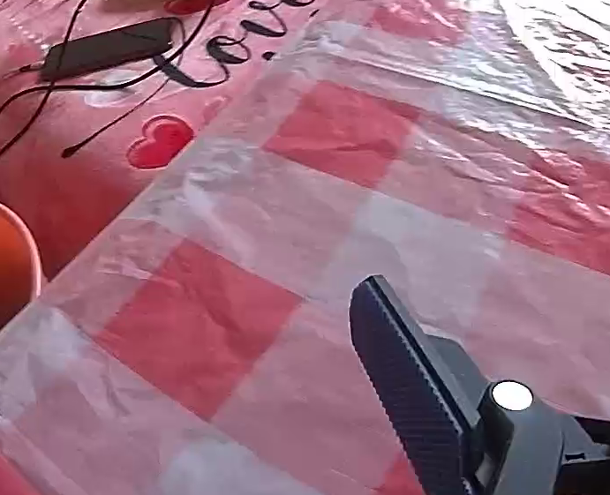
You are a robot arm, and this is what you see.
Query: whats closer to the camera point (301,159) or point (379,444)
Result: Point (379,444)
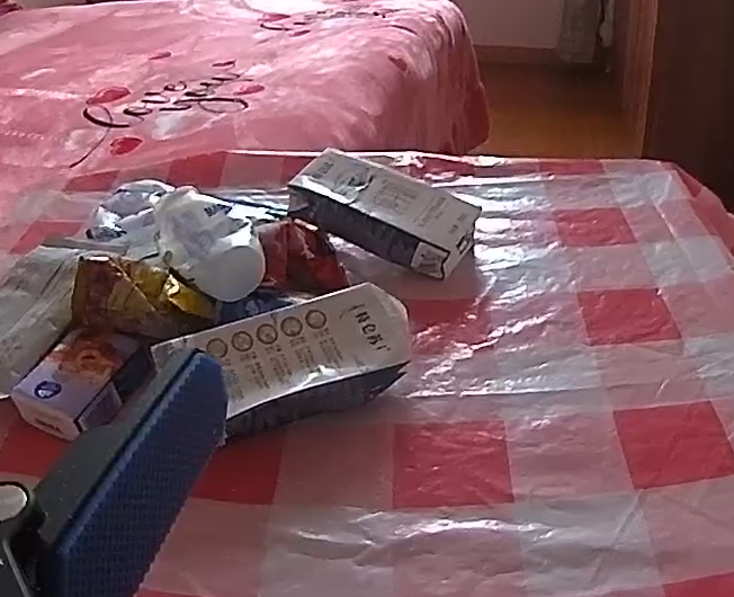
Query: whats closer to the camera point (333,448) or point (137,558)
Result: Point (137,558)
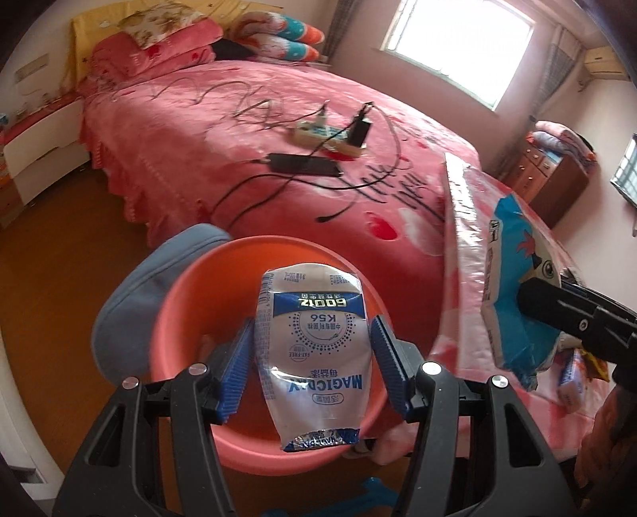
Query: whats closer to the camera point (412,119) or point (406,221)
Result: Point (406,221)
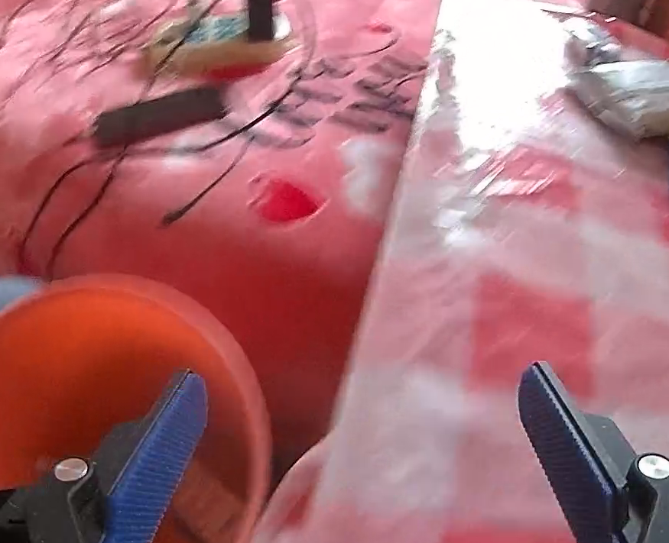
Query: whats closer to the camera point (503,98) or point (113,69)
Result: Point (503,98)
